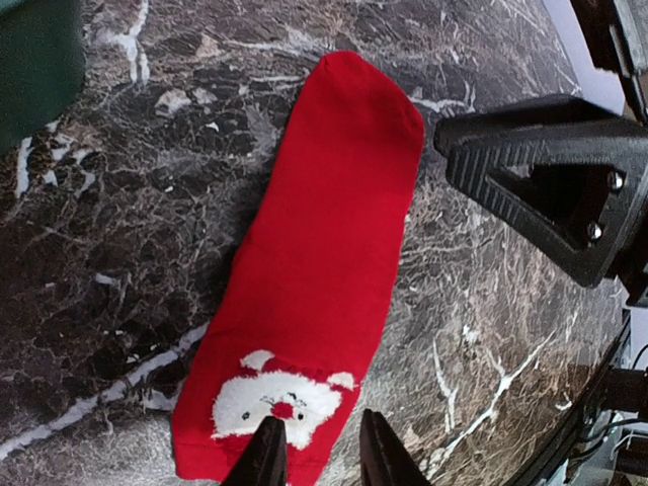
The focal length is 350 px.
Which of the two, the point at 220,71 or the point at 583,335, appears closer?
the point at 220,71

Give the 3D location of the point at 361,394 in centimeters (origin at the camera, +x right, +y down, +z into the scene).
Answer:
(2.4, 7.9, 17.1)

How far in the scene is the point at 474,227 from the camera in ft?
0.737

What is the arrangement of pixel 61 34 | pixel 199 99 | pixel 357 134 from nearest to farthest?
pixel 61 34, pixel 199 99, pixel 357 134

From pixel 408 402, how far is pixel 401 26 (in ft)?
0.829

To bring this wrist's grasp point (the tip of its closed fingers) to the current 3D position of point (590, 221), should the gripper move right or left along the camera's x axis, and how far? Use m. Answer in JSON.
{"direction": "right", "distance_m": 0.103}

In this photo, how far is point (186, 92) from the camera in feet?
0.466

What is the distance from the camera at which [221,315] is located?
0.135 m

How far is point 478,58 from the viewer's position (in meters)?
0.259

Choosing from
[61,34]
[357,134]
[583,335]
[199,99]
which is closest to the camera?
[61,34]

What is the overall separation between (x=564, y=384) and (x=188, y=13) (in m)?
0.458

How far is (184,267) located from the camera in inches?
5.39

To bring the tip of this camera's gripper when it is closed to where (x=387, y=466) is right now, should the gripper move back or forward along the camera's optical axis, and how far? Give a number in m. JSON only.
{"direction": "back", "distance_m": 0.030}

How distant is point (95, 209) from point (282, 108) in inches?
3.93

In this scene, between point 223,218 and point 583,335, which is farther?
point 583,335

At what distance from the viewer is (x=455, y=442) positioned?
0.664ft

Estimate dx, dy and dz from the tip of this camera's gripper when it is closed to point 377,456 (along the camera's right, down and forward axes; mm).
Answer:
(11, -6, -25)

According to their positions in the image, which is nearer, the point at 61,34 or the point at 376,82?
the point at 61,34

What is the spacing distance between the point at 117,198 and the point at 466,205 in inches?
8.16

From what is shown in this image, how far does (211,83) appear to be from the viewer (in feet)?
0.485

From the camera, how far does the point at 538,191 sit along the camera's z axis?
0.120 metres

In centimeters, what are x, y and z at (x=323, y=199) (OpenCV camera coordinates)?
(0.4, -2.1, 16.2)

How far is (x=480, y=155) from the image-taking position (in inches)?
4.36

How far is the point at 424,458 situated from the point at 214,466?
0.138 m

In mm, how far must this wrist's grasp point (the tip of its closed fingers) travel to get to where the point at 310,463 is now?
76

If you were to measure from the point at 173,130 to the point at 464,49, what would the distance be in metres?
0.251

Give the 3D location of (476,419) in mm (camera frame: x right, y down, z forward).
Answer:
(118, 128, 214)
